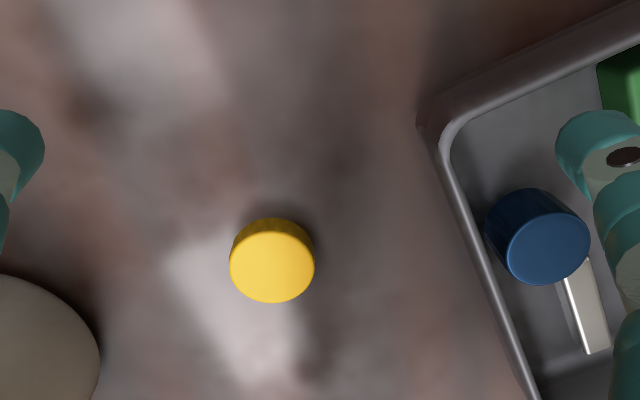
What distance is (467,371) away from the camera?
0.189 meters

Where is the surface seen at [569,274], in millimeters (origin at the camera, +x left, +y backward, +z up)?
(-77, -144, -23)

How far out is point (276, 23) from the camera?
0.130 meters

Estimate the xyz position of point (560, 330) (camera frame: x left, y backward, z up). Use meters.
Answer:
(-0.092, -0.179, -0.050)

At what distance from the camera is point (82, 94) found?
5.33 inches

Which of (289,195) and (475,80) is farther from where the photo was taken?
(289,195)

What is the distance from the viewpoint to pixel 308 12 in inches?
5.08

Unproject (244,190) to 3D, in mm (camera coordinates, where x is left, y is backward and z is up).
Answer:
(24, -151, 3)

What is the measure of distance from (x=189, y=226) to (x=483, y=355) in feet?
0.409

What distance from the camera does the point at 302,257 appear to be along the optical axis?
0.151 m

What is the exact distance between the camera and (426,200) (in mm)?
155

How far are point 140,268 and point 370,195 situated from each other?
83 mm

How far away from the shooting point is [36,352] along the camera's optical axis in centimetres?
14.1

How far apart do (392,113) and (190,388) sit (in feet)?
0.435

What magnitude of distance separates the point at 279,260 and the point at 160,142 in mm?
52

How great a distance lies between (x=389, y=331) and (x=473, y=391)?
5.0 cm

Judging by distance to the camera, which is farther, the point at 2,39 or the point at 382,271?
the point at 382,271

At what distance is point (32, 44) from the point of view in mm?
129

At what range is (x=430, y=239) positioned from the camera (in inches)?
6.38

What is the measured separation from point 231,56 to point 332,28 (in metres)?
0.030
